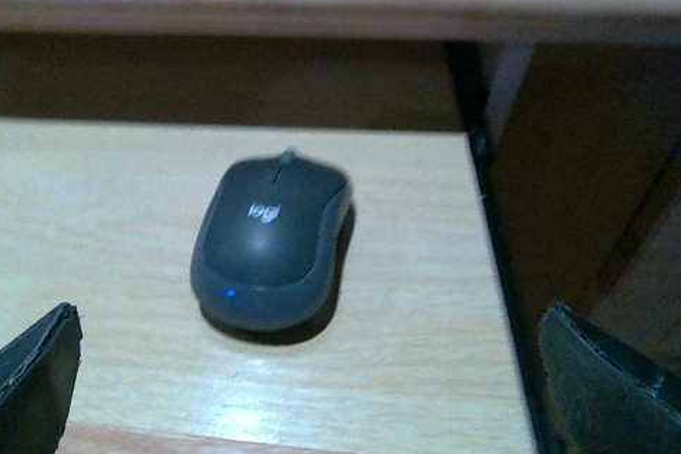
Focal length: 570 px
[request] Would a 0.22 meters advance of the TCP along its approach vector fall short of the mouse seen at (273,244)? (yes/no)
[reply] no
[request] Lateral offset, tool tip to the mouse seen at (273,244)?
[reply] left by 0.003 meters
